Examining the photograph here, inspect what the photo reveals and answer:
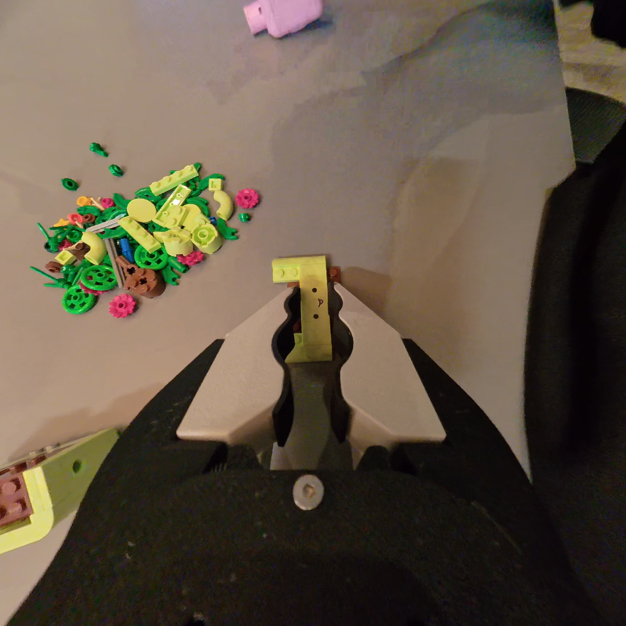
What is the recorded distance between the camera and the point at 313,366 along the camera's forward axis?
0.15 metres

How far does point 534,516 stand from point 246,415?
64mm

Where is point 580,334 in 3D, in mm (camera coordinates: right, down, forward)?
(130, 11, 128)

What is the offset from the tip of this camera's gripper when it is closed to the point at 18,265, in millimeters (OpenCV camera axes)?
(-190, -16, 16)

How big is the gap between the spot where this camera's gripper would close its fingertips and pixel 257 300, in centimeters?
3.5

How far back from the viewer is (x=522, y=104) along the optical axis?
19.5 cm

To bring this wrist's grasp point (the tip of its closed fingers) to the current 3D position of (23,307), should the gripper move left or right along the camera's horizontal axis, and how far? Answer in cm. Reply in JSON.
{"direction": "left", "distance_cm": 17.8}

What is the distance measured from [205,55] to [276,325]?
25.4cm

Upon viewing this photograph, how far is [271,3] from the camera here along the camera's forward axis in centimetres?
19.3

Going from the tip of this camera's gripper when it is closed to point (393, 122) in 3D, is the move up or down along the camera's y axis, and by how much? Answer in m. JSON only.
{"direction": "up", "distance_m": 0.126}

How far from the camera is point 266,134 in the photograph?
0.632 ft

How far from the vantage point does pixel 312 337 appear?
5.77 inches

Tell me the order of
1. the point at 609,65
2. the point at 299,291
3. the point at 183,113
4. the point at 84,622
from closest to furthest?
the point at 84,622 → the point at 299,291 → the point at 183,113 → the point at 609,65

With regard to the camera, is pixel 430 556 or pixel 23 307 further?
pixel 23 307

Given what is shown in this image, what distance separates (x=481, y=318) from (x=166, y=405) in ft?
0.54

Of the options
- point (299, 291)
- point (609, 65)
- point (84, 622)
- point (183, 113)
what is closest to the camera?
point (84, 622)

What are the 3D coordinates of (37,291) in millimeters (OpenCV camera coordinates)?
(-172, -14, 164)

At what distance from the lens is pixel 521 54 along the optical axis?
0.21 meters

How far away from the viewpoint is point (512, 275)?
16.1 centimetres

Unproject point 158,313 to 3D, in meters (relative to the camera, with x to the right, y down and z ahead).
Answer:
(-0.093, 0.000, 0.159)

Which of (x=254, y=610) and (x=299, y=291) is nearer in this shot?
(x=254, y=610)

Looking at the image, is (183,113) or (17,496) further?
(183,113)

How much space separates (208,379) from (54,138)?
248 mm

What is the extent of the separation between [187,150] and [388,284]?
0.17m

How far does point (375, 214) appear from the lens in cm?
17.4

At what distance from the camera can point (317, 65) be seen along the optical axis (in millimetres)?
209

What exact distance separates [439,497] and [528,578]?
0.047 feet
